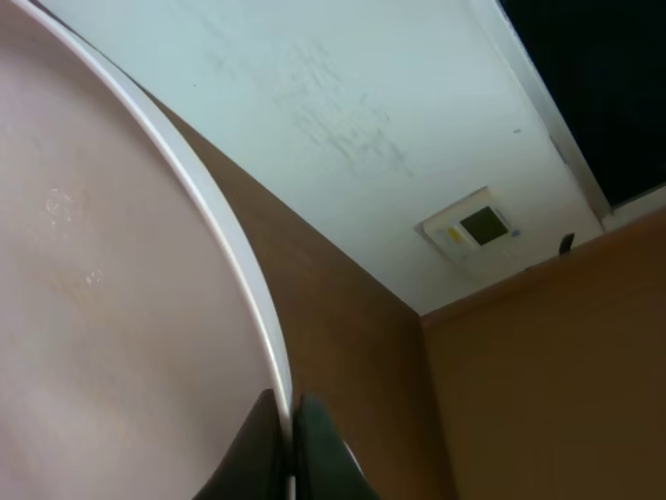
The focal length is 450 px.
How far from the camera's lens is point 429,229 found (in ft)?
2.638

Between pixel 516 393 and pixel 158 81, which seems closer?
pixel 158 81

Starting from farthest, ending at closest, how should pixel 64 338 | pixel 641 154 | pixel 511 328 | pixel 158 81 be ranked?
1. pixel 511 328
2. pixel 641 154
3. pixel 158 81
4. pixel 64 338

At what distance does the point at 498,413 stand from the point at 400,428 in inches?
7.37

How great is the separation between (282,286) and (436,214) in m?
0.315

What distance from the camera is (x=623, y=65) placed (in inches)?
25.21

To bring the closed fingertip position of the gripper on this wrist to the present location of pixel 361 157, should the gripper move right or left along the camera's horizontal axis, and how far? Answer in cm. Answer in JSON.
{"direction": "right", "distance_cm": 5.1}

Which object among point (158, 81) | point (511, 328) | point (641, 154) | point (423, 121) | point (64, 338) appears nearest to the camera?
point (64, 338)

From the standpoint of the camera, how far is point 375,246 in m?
0.823

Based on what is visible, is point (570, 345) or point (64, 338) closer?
point (64, 338)

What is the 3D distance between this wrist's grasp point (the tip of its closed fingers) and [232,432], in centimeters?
2.5

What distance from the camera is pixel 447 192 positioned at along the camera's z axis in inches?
29.59

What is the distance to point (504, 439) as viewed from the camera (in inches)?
29.08

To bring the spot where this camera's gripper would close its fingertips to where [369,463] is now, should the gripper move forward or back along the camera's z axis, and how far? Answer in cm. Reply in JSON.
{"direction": "forward", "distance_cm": 49.0}

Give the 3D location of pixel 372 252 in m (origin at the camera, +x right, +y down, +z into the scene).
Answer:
(0.070, 0.004, 0.834)

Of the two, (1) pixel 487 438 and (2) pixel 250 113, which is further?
(1) pixel 487 438

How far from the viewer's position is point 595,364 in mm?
725

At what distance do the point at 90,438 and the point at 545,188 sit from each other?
777 mm

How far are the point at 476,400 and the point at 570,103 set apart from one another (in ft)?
1.611

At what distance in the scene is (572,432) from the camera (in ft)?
2.269

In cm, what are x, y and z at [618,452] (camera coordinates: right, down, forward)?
(38.4, 27.4, 64.9)

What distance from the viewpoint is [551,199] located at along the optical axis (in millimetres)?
782

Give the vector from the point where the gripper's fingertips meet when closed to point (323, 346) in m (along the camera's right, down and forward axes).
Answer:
(-0.004, 0.099, 0.533)

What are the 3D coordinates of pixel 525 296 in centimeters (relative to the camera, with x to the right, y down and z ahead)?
(34.6, 8.4, 85.5)

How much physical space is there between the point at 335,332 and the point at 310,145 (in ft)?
0.916

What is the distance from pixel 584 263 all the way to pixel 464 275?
200mm

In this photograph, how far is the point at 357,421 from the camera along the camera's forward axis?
23.86 inches
